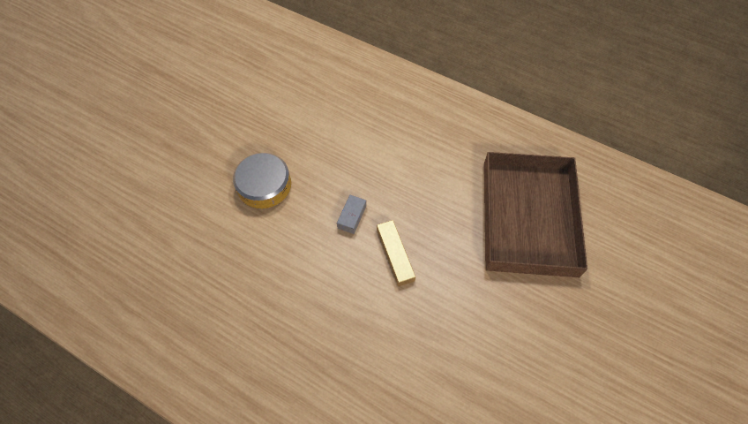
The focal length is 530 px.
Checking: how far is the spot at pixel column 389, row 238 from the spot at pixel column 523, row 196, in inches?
Roughly 8.8 in.
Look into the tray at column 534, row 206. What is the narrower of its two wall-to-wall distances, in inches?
Roughly 5.1 in.
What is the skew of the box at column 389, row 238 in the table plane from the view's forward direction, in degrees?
Roughly 18 deg.
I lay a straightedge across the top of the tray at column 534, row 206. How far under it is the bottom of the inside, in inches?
Roughly 1.2 in.
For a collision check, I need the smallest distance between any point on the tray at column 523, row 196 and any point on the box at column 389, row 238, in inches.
Roughly 4.1 in.
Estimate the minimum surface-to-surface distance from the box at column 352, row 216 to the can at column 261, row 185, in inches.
Roughly 3.7 in.
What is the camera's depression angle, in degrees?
Roughly 62 deg.
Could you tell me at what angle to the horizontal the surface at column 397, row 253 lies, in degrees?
Roughly 0 deg.
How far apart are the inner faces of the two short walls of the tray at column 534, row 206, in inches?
Roughly 7.1 in.
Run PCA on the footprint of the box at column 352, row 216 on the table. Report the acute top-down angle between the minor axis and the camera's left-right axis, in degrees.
Roughly 21 deg.
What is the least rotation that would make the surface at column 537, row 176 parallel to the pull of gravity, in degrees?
Roughly 90 deg.
